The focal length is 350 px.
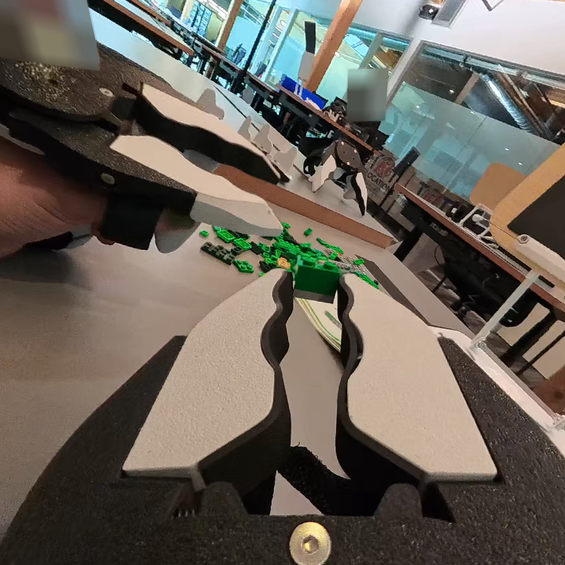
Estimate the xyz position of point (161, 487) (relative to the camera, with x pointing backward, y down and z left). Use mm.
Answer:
(-60, 35, 20)

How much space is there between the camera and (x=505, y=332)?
11.671 feet

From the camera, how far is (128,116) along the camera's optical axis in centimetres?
21.2

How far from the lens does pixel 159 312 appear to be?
0.24 metres

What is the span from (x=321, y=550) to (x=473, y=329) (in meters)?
3.76

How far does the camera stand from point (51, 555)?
52mm

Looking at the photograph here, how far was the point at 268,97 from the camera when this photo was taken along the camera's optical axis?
4.17 metres

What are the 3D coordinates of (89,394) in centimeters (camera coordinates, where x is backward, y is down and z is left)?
(-17.3, 5.4, 9.0)

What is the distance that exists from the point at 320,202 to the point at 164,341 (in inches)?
19.81

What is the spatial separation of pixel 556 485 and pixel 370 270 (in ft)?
1.77

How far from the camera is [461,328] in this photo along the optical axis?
58.7cm

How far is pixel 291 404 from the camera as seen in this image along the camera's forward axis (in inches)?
9.05

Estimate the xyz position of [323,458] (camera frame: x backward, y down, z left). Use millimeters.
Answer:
(-205, 107, -26)

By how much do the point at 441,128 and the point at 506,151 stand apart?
109.1cm

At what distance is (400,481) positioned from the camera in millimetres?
61

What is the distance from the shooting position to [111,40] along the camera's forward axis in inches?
37.11
